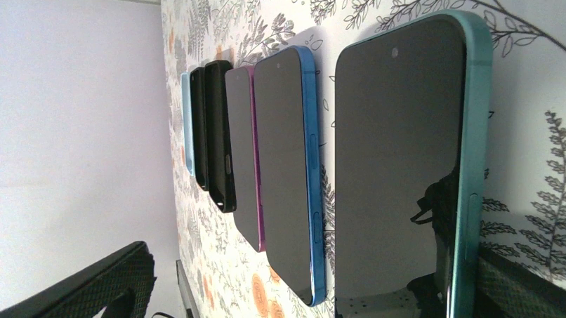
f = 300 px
Input: What is the depth gap between the gripper fingertips and the phone located at 414,72, along the approach direction only? No need to be exact.
Output: ~1 inch.
Input: Shift the hand to face the phone located at 414,72: how much over and up or down? No need to be exact.
Output: Right by 1 inch / up by 2 inches.
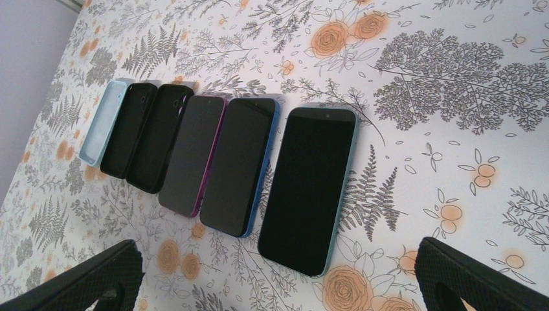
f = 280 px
Input: What is the depth gap between the gripper fingertips and the phone located at 317,147, along the approach direction only? No need to be exact.
Output: ~6 inches.
